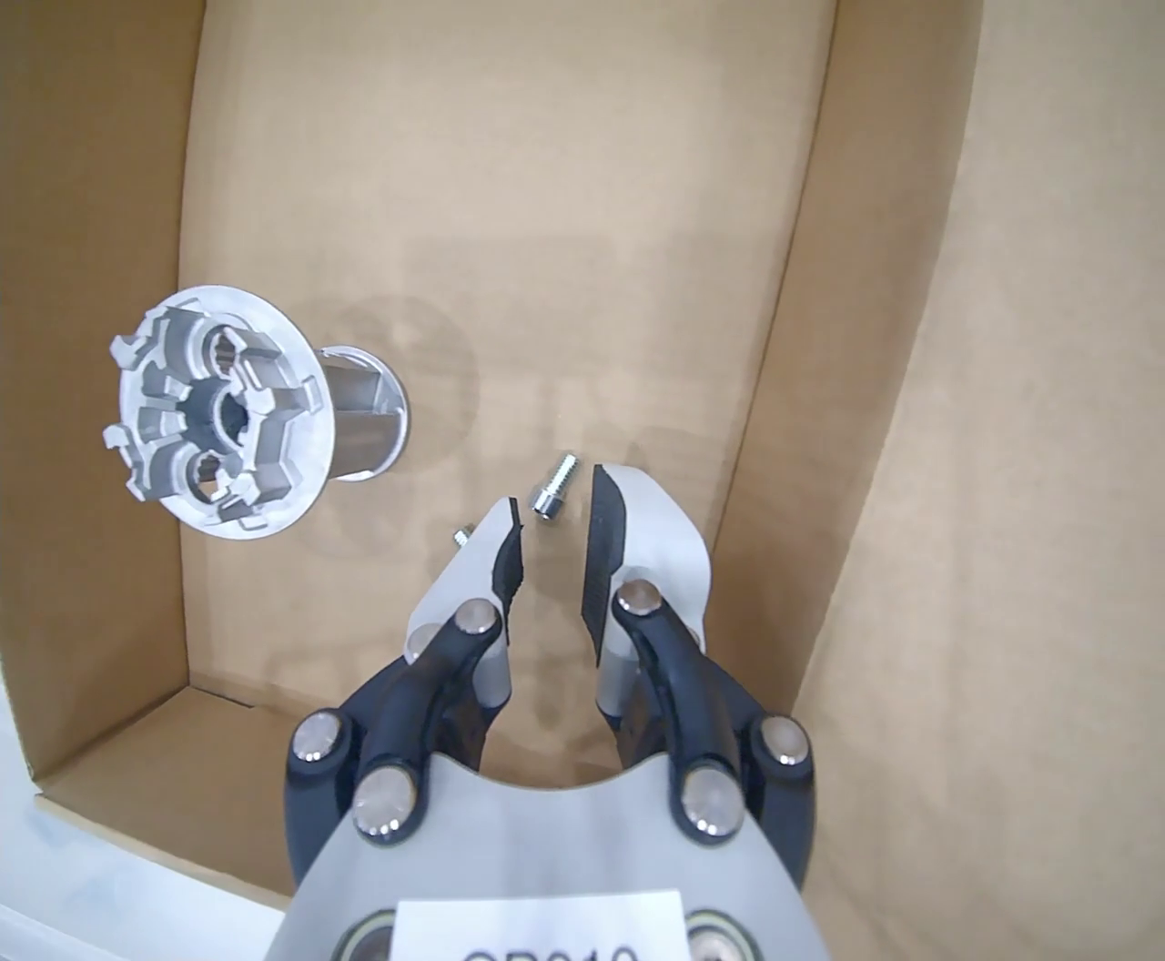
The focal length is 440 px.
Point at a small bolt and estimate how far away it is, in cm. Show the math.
Pixel: (548, 495)
Opposite edges: (538, 516), (570, 453)
Size in pixels = √((570 − 538)² + (516 − 453)²) = 71 px
Actual size ≈ 2.3 cm
Depth = focal length × actual size / size in pixels = 440 × 2.3 / 71 = 14.3 cm
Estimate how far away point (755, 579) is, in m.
0.113
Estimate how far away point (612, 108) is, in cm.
12.1
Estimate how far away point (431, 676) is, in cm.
7.3
